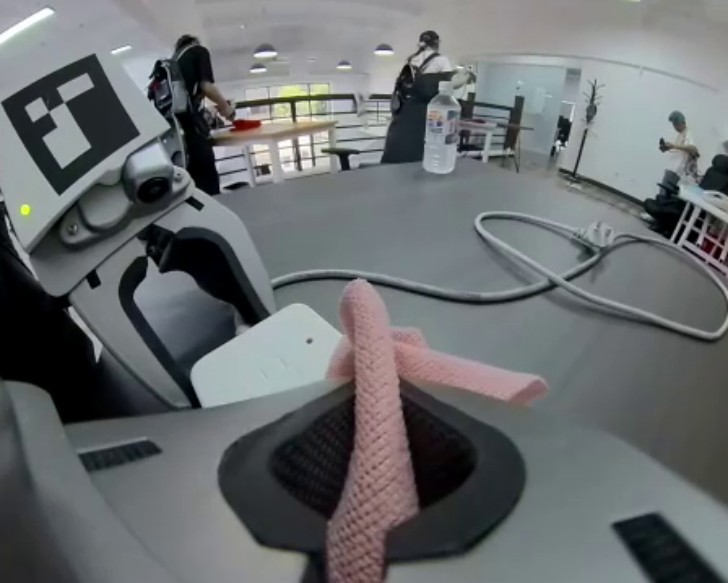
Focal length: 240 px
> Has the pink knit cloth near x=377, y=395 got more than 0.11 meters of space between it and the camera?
no
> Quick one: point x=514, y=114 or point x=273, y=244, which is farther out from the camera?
point x=514, y=114
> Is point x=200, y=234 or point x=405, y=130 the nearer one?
point x=200, y=234
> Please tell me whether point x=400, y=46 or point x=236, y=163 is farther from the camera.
point x=400, y=46
